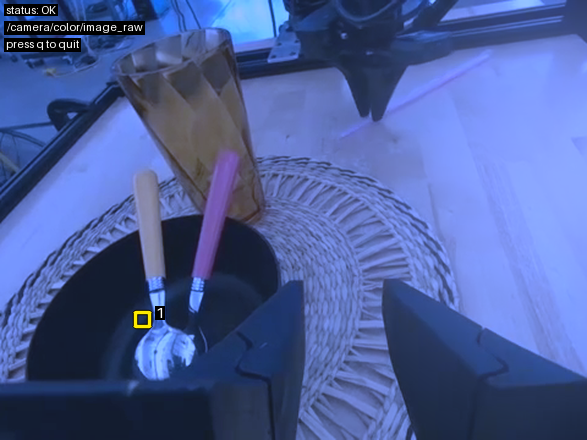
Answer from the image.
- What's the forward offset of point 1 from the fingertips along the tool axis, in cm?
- 16.3 centimeters
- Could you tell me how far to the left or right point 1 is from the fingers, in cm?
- left: 13.5 centimeters
